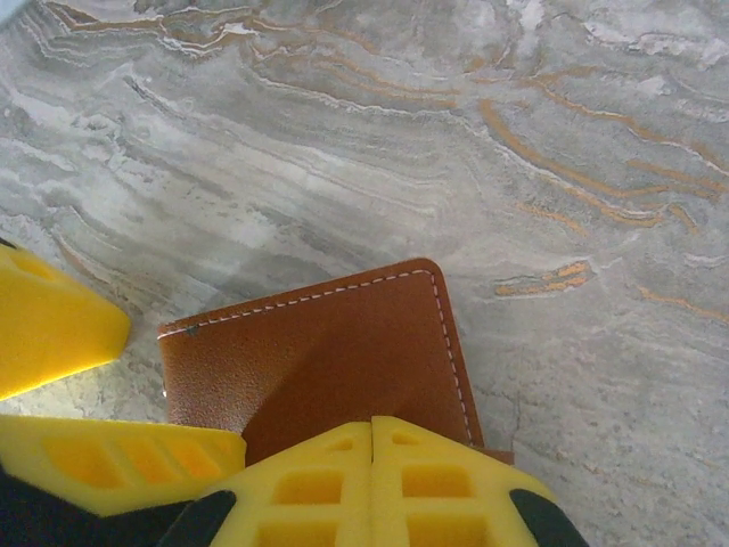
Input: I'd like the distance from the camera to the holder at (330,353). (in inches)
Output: I'd say 4.1 in.
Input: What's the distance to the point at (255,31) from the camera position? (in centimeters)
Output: The depth is 13.3 cm.
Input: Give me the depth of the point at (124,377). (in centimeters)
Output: Maybe 13.1 cm.
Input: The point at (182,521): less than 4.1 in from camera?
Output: yep
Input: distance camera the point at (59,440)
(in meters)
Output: Maybe 0.062 m.
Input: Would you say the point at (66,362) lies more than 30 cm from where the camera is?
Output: nope
